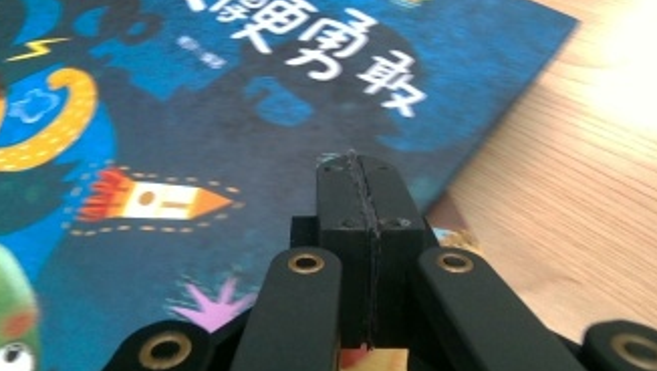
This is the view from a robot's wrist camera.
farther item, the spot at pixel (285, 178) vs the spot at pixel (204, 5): spot at pixel (204, 5)
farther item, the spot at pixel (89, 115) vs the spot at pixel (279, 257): spot at pixel (89, 115)
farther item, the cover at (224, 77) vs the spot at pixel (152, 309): cover at (224, 77)
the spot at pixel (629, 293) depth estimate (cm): 13
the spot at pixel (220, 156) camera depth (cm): 13
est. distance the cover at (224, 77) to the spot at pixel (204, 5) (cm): 4
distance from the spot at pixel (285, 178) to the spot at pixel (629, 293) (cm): 11
